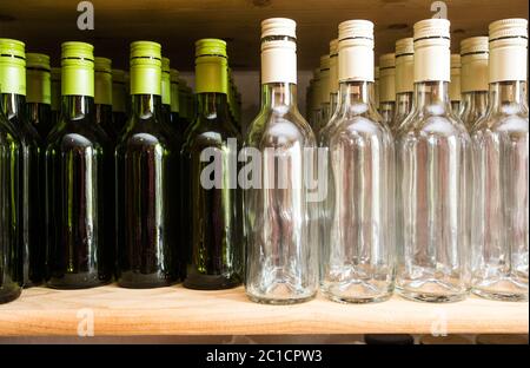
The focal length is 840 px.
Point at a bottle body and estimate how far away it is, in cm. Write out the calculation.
Location: (358, 202)
Edges: (358, 301), (360, 81)
Size in pixels = sqrt((360 - 358)^2 + (301 - 81)^2) = 220 px
True size: about 19.9 cm
Distance = focal length * true size / size in pixels = 840 * 19.9 / 220 = 76.0 cm
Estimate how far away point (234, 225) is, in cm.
81.0
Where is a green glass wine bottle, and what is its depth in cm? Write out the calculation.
Location: (198, 173)
Edges: (210, 39), (214, 287)
Size in pixels = sqrt((214 - 210)^2 + (287 - 39)^2) = 248 px
True size: about 23.7 cm
Distance = focal length * true size / size in pixels = 840 * 23.7 / 248 = 80.3 cm
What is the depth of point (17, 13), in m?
0.834
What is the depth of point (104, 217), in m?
0.818
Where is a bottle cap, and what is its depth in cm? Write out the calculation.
Location: (278, 51)
Edges: (278, 18), (279, 81)
Size in pixels = sqrt((279 - 278)^2 + (81 - 18)^2) = 63 px
True size: about 5.6 cm
Distance = focal length * true size / size in pixels = 840 * 5.6 / 63 = 74.7 cm
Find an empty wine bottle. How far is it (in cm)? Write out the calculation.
Location: (291, 192)
Edges: (279, 18), (282, 303)
Size in pixels = sqrt((282 - 279)^2 + (303 - 18)^2) = 285 px
True size: about 26.0 cm
Distance = focal length * true size / size in pixels = 840 * 26.0 / 285 = 76.6 cm
